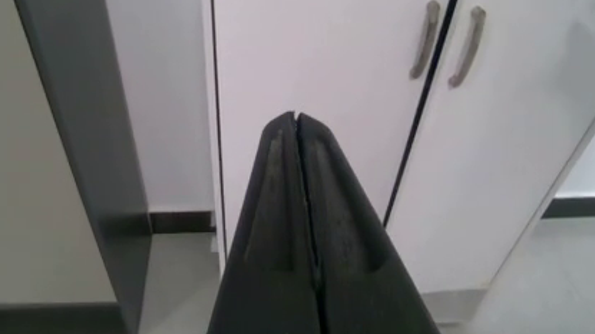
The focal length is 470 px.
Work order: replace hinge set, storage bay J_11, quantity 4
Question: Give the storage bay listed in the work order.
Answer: J_11

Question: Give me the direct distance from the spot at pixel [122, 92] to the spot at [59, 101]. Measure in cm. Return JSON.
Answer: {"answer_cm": 32.7}

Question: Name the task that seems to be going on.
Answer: Unclear, perhaps approaching a cabinet

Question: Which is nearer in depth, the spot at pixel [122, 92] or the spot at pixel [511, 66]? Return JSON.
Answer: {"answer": "spot at pixel [511, 66]"}

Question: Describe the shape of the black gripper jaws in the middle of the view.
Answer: They are long and wedge-shaped, narrowing to a blunt, rounded tip.

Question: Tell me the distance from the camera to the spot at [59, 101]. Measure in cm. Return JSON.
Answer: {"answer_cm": 57.7}

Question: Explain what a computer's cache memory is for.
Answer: Cache memory keeps frequently used data close to the processor so it can be reached faster.

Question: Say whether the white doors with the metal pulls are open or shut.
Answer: The white doors are shut.

